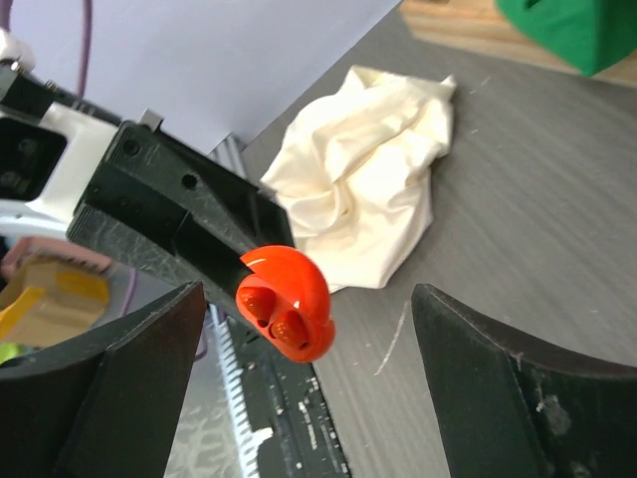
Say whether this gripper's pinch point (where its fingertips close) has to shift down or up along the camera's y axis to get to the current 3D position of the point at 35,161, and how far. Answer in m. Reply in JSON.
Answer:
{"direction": "up", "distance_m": 0.058}

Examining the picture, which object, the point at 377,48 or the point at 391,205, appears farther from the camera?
the point at 377,48

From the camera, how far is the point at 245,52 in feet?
2.09

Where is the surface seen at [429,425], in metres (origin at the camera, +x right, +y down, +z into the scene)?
(0.101, 0.158, 0.337)

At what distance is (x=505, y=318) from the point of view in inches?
13.17

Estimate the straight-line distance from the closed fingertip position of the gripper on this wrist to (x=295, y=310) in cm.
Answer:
1.3

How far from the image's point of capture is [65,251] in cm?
73.6

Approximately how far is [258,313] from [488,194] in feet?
1.00

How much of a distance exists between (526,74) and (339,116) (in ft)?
0.66

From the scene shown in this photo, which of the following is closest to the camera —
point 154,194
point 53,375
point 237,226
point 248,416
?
point 53,375

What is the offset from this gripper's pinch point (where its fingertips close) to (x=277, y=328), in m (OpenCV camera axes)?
(-0.012, 0.017, 0.010)

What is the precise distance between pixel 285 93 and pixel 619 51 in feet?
1.70

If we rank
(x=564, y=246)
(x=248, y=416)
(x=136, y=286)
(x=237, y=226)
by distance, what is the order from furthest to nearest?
(x=136, y=286), (x=248, y=416), (x=564, y=246), (x=237, y=226)

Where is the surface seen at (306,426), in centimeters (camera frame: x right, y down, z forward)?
(-0.7, 19.0, 40.5)

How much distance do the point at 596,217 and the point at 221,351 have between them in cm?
44.3

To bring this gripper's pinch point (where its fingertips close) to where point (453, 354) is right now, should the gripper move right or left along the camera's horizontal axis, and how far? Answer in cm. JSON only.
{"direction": "right", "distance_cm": 4.0}

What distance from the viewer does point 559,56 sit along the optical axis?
342 millimetres

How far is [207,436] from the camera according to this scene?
1.573 feet

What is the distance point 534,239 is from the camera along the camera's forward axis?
34.4cm

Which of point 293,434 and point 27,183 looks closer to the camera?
point 27,183

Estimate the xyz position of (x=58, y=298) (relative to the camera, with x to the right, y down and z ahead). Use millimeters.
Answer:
(-454, 97, 689)

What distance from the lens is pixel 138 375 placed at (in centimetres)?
9.4

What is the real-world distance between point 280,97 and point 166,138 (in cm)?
55.0

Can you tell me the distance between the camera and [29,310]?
26.38 inches

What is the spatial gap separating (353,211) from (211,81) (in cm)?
38.7

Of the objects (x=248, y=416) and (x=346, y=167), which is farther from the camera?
(x=248, y=416)

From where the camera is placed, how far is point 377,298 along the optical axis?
1.365 feet
